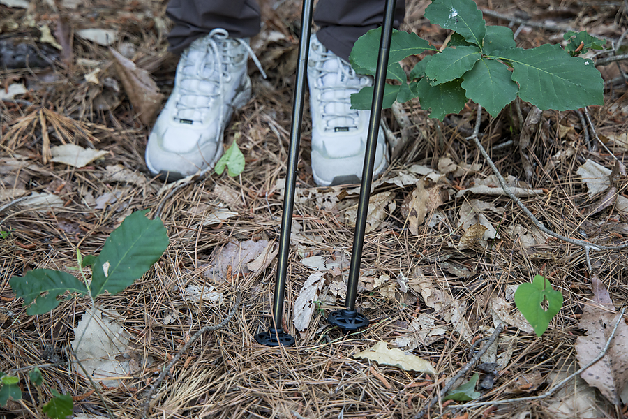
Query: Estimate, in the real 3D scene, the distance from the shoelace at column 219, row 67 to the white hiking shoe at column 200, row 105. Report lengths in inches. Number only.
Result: 2.4
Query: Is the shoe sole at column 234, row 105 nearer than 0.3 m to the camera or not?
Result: no
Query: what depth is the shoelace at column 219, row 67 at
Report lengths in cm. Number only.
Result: 72.0
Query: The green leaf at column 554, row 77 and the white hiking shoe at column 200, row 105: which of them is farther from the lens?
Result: white hiking shoe
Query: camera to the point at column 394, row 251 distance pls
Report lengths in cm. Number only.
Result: 58.3
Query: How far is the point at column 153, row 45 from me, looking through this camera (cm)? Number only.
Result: 85.1
